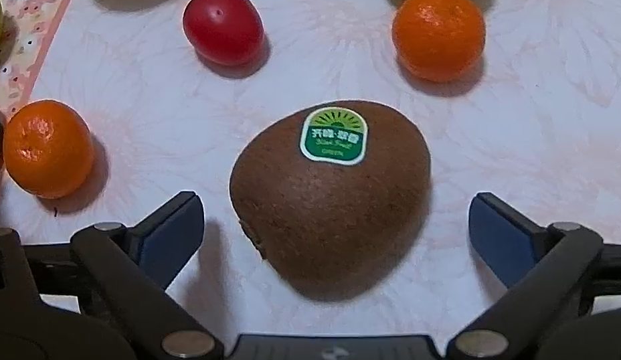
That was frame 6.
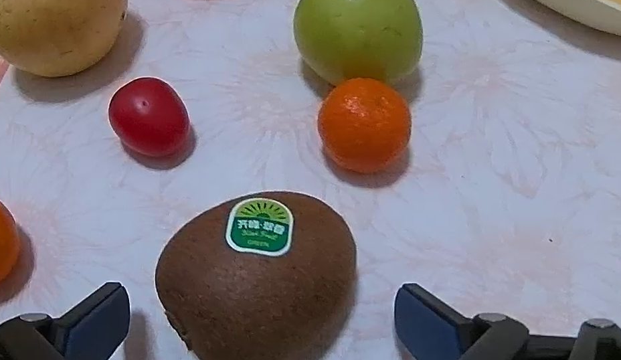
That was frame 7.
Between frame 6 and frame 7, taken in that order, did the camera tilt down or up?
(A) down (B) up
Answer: (B)
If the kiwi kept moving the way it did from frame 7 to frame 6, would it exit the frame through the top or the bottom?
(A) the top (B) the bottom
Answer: (A)
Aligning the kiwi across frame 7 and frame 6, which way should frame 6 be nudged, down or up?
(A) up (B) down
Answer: (B)
